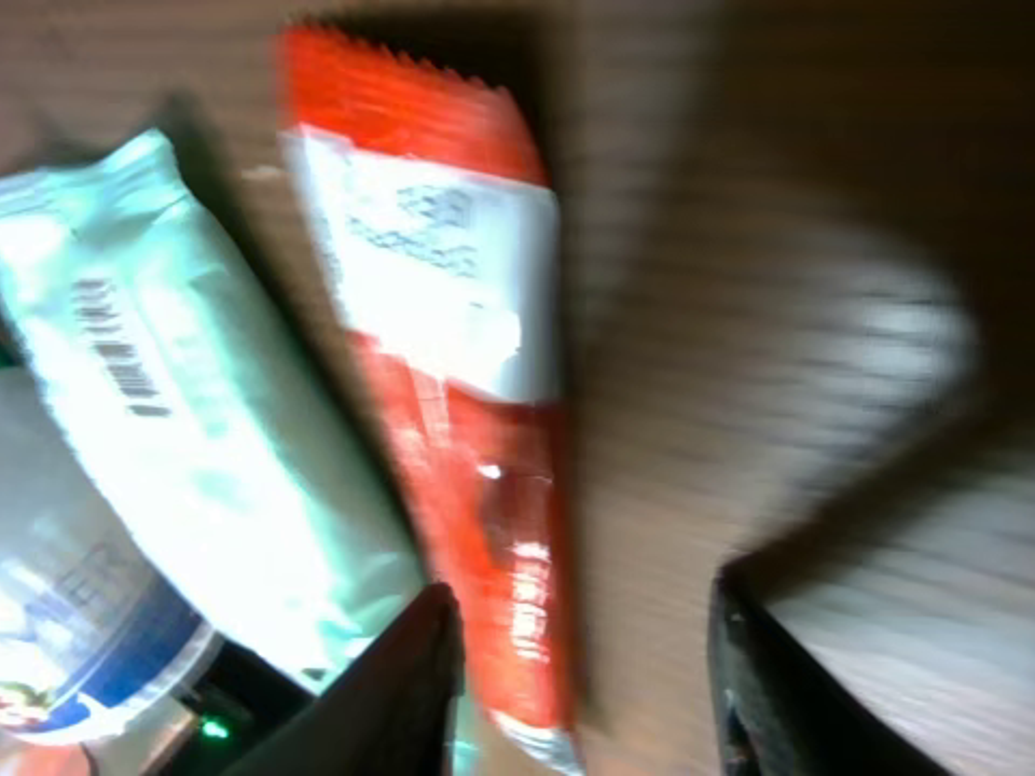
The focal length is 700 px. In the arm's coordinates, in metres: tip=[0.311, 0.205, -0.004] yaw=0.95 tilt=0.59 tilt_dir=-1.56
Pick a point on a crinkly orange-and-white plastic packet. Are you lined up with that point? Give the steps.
Crinkly orange-and-white plastic packet: at (430, 203)
Going straight down, the gripper lands at: (623, 565)
Gap right in the image ≈ -0.021 m
Gap up in the image ≈ 0.056 m
Image right, in the arm's axes = (cos(yaw), sin(yaw)) = (cos(0.95), sin(0.95)) = (0.582, 0.813)
Image up, in the arm's axes = (-sin(yaw), cos(yaw)) = (-0.813, 0.582)
Move = gap right · image right + gap up · image up = -0.021 · (0.582, 0.813) + 0.056 · (-0.813, 0.582) = (-0.058, 0.016) m
Target = tip + move = (0.311, 0.205) + (-0.058, 0.016) = (0.253, 0.221) m
Length of the move = √((-0.058)² + 0.016²) = 0.060 m
Lined up (within 0.02 m)? 0.060 ≥ 0.02, so no
